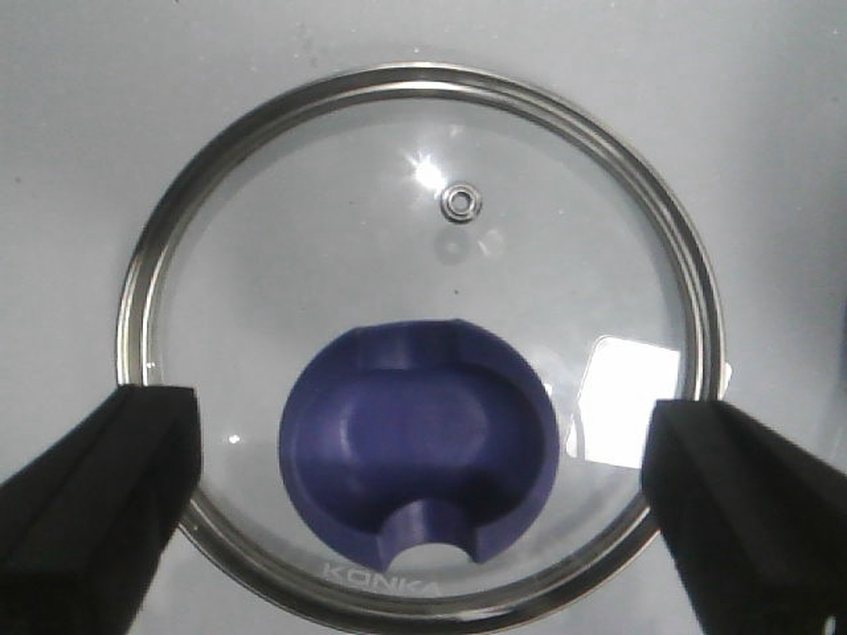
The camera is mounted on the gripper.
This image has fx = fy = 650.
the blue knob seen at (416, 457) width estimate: 6 centimetres
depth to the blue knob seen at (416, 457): 15 centimetres
